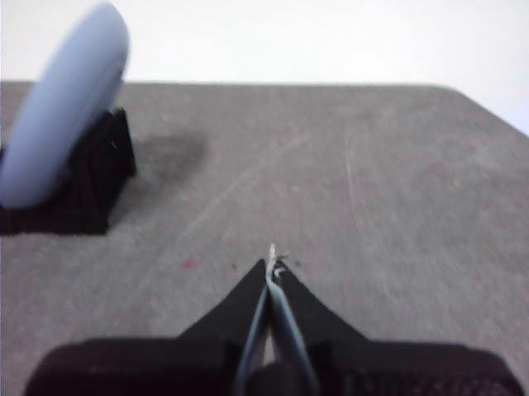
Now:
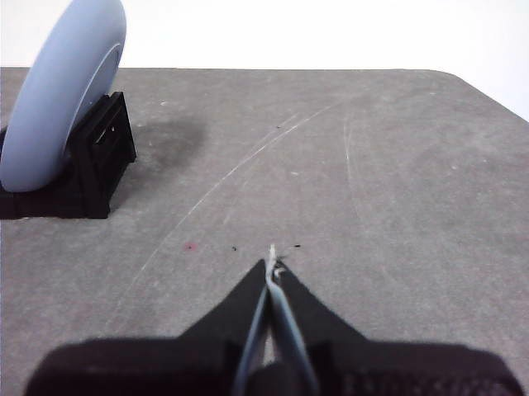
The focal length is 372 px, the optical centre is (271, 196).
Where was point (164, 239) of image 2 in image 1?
[163, 256]
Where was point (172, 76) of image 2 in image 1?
[174, 90]
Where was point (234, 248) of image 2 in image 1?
[233, 266]
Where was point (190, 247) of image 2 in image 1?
[189, 264]
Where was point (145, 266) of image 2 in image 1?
[143, 285]
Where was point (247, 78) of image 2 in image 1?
[249, 93]
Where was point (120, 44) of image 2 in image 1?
[122, 63]
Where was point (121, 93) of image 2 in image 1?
[121, 109]
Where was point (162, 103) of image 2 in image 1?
[164, 118]
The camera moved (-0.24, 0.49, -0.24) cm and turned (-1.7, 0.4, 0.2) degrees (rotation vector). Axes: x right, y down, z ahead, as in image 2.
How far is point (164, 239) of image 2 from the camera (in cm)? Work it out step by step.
In image 1: (163, 256)
Lens distortion: small
With the camera's turn undone = (163, 256) rotated by (1.7, -0.4, -0.2) degrees = (161, 245)
Parallax in y = 245 − 239 = 6 px, too small to triangulate
Depth ≈ 31.5 cm
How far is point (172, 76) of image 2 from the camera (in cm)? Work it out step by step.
In image 1: (174, 90)
Lens distortion: small
With the camera's turn undone = (174, 90) rotated by (1.7, -0.4, -0.2) degrees = (170, 78)
Parallax in x = 170 − 172 = -2 px, too small to triangulate
Depth ≈ 67.8 cm
